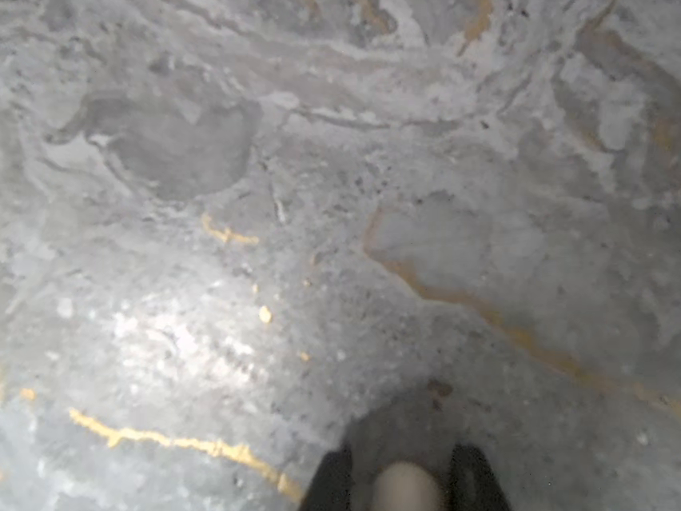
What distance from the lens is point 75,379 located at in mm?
108

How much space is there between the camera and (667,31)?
3.23 inches

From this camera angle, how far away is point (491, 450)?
100 millimetres

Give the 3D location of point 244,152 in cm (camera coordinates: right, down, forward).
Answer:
(-1.7, -1.8, 9.6)

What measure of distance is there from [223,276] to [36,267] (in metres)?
0.03

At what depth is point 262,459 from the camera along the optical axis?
10.6cm

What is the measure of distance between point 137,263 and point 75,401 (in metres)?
0.03

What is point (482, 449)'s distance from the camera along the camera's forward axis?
0.10m

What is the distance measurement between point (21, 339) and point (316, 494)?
0.203 ft

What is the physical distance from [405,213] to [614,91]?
0.04 meters

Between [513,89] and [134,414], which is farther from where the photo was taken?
[134,414]

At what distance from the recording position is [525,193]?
91 millimetres

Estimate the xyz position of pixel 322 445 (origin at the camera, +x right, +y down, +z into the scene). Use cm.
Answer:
(-0.2, 3.2, 10.4)

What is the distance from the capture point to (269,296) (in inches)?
3.96

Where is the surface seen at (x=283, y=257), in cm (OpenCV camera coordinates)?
(-1.0, 0.0, 9.9)

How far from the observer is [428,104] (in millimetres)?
90

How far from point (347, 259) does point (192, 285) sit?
0.093 feet

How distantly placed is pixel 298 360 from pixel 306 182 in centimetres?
3.0

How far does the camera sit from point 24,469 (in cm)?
11.3
